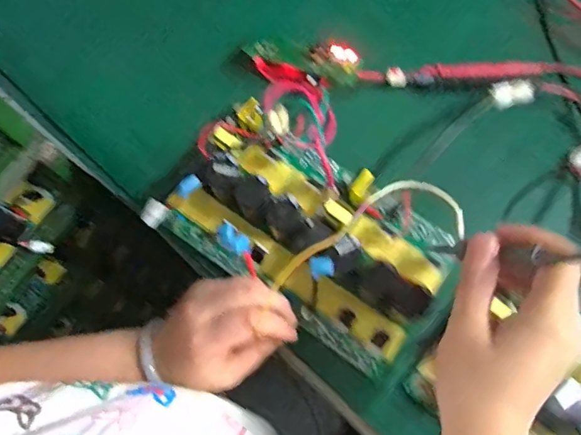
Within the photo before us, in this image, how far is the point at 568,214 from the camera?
0.41m

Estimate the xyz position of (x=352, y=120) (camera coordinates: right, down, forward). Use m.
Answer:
(0.059, -0.092, 0.455)

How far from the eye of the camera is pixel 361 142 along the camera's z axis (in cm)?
45.3

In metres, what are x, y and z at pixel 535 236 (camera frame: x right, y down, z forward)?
(0.141, 0.011, 0.276)

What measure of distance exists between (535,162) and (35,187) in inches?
20.61

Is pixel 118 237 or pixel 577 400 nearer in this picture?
pixel 577 400

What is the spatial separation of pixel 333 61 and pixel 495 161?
17.7 centimetres

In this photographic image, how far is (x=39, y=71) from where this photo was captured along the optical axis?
1.706 feet

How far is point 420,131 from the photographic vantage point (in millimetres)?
453

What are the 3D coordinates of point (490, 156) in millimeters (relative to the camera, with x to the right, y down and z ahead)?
(187, -57, 452)

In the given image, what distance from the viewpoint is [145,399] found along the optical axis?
0.991ft

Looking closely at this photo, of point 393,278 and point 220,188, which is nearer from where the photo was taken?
point 393,278

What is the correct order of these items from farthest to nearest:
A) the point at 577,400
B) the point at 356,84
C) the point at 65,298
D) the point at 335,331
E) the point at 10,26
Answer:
the point at 65,298
the point at 10,26
the point at 356,84
the point at 335,331
the point at 577,400

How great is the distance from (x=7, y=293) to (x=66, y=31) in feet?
0.96

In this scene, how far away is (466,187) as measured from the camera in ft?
1.44

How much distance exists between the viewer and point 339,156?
44.7 centimetres

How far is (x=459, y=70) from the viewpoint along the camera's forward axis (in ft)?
1.49

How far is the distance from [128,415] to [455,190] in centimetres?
32.2

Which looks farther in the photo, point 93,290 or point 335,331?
point 93,290

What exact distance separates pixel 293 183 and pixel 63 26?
0.32 meters

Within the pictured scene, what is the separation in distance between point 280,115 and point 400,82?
0.415ft

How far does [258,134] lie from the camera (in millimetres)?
447

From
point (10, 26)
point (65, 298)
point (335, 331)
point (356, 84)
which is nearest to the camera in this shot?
point (335, 331)
